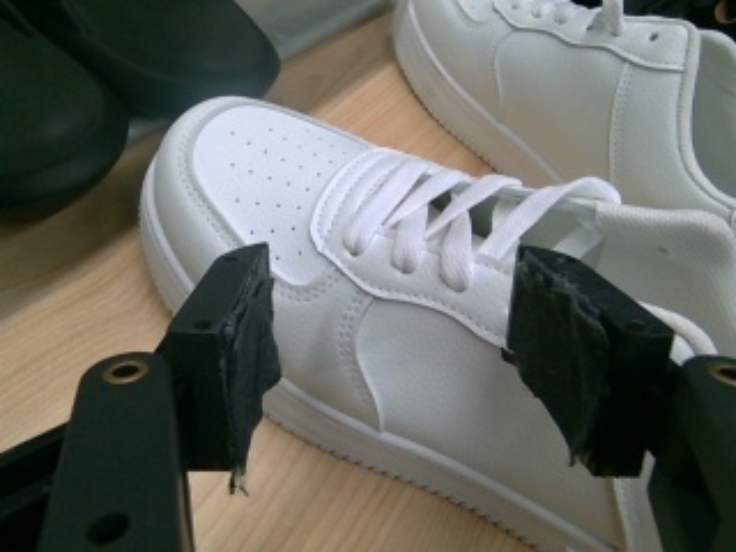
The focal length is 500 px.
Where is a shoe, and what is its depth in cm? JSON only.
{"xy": [401, 394], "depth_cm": 15.2}
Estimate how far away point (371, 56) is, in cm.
32.9
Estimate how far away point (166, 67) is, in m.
0.219
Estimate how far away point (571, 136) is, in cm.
25.1
